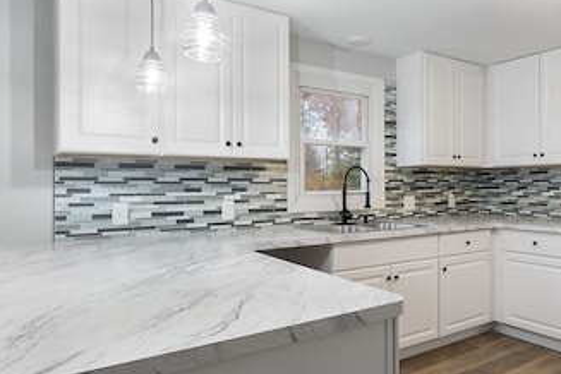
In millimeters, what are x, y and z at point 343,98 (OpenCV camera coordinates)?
(513, -692, 3449)

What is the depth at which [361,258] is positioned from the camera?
8.57 ft

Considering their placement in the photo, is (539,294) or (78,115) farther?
(539,294)

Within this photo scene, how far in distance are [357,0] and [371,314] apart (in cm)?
204

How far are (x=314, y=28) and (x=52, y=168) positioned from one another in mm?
1744

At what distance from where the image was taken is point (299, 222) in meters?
3.18

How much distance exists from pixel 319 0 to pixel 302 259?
5.05 feet

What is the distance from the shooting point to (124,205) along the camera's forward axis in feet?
8.59

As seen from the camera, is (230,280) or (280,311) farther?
(230,280)

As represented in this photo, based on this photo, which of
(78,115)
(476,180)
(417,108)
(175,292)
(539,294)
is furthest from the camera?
(476,180)

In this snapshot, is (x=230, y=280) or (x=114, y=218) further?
(x=114, y=218)

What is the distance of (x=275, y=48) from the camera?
2718mm

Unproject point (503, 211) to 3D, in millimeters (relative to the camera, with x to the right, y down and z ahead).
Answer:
(2032, 225, 3805)

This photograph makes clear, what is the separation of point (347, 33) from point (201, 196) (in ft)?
4.79

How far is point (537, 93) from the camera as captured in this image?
320cm

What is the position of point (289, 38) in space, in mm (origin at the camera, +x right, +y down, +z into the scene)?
(75, -965, 2918)

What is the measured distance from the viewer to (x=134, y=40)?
93.6 inches

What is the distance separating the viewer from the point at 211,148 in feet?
8.37

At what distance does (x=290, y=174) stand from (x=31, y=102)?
1511 millimetres

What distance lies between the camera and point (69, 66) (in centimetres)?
225

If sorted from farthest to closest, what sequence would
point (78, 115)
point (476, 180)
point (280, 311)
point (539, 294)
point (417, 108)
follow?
point (476, 180)
point (417, 108)
point (539, 294)
point (78, 115)
point (280, 311)

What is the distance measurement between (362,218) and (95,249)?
1865 mm

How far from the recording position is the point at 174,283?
1.33 meters
